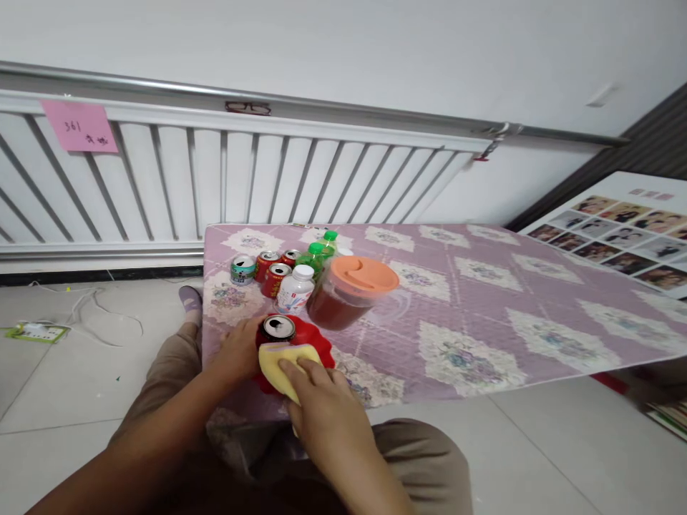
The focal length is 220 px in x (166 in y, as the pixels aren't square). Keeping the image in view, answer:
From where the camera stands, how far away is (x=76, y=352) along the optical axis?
21.98 inches

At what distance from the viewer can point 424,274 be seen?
890mm

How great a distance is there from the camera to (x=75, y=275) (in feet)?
2.40

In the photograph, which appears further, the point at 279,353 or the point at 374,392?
the point at 374,392

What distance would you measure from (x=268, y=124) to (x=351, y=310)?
26.93 inches

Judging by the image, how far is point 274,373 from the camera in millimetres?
295

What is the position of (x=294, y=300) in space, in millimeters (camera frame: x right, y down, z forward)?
(-99, 120, 467)

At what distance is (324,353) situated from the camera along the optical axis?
1.447 ft

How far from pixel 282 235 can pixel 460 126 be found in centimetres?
85.0

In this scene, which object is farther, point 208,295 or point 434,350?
point 434,350

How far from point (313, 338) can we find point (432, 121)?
1074 mm

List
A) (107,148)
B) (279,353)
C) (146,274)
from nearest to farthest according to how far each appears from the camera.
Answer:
(279,353), (107,148), (146,274)

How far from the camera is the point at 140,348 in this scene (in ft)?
2.34

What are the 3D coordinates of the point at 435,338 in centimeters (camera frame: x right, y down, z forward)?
(19.6, 24.7, 63.3)

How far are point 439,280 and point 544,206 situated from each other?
1205 millimetres

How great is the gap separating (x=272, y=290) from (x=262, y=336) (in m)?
0.19

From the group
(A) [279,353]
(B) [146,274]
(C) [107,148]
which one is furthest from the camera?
(B) [146,274]

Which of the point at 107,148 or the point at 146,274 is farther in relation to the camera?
the point at 146,274

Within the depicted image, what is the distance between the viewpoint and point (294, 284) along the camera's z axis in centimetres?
45.3

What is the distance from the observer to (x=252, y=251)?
0.71 meters

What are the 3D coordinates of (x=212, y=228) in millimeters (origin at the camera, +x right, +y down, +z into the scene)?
(-488, -151, 767)

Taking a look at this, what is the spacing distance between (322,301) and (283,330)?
5.64 inches

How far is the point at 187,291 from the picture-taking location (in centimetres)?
84.6
